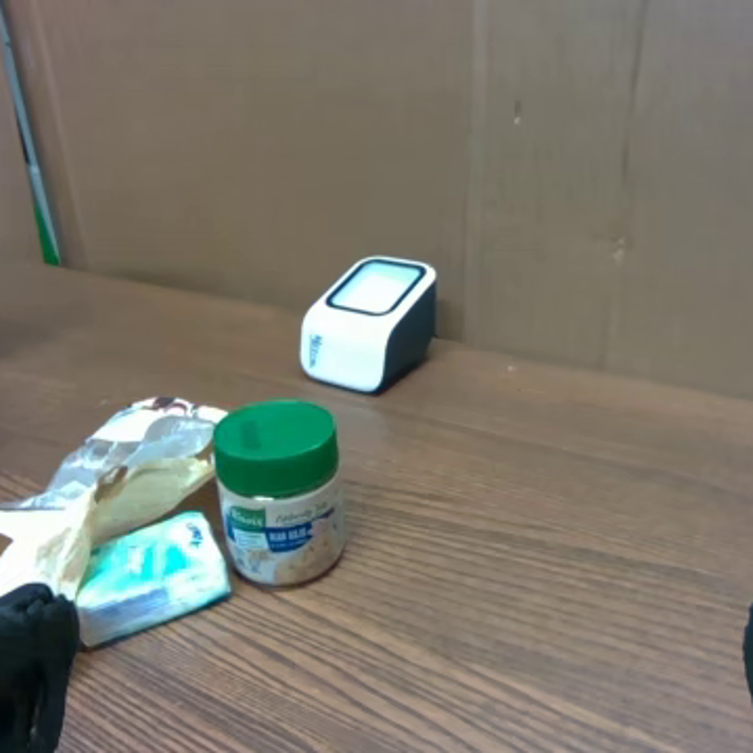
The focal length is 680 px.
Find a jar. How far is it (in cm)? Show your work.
Position in the image: (277, 457)
Edges: (270, 401), (290, 584)
Size in the image = sqrt((290 - 270)^2 + (584 - 401)^2) = 184 px
Physical size: about 10.1 cm
Depth = focal length * physical size / size in the image = 680 * 10.1 / 184 = 37.3 cm
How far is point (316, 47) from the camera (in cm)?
68.4
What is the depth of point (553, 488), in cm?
46.3
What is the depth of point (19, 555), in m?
0.328
